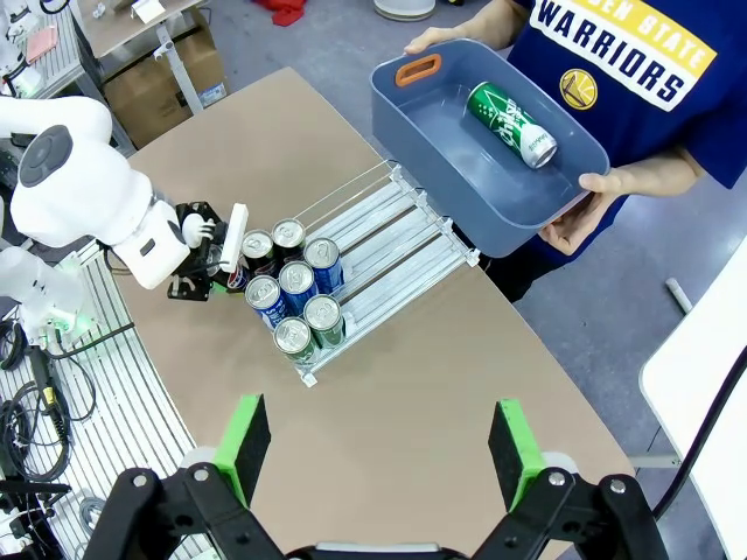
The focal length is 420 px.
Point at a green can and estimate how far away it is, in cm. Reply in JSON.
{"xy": [322, 314], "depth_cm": 57.9}
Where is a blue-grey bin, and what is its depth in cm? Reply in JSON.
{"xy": [517, 191], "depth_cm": 56.6}
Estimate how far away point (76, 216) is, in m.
0.33
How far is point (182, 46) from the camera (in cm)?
170.7
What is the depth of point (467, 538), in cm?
59.5
